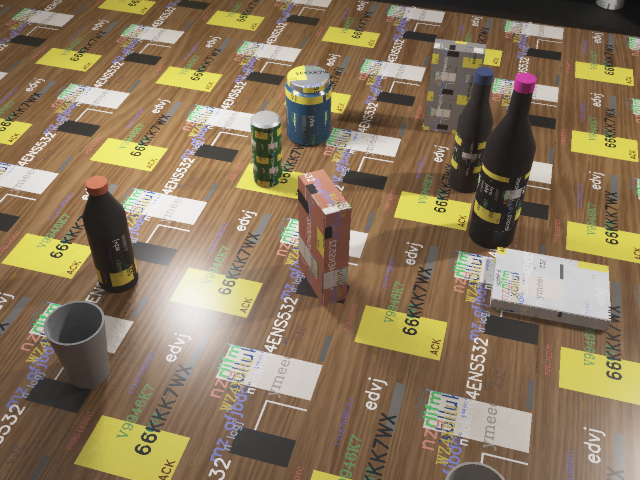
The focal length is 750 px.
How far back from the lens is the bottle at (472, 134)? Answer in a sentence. I'd say 1.28 m.
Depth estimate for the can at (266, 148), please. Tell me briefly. Roughly 1.31 m from the viewpoint.
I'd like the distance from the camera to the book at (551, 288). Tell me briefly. 1.16 m from the camera.
